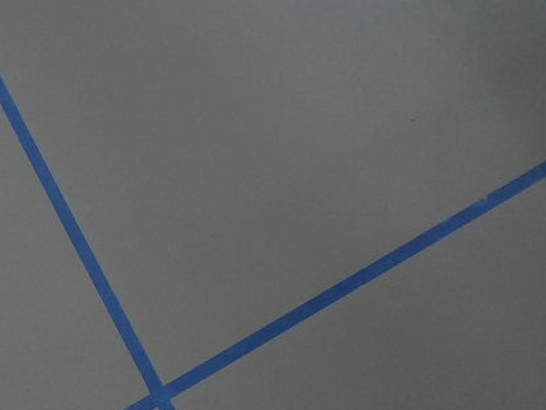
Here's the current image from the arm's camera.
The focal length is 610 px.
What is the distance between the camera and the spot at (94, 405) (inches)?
16.4 in

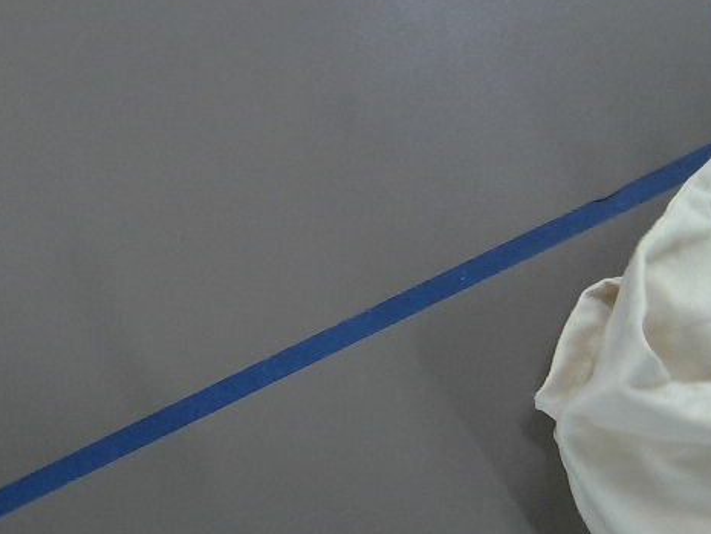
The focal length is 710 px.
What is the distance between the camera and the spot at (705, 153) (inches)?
12.3 in

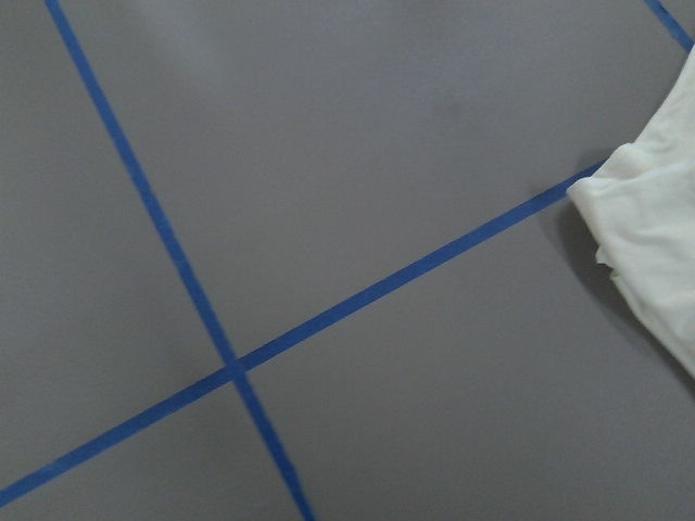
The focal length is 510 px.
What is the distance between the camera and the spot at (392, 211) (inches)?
13.7 in

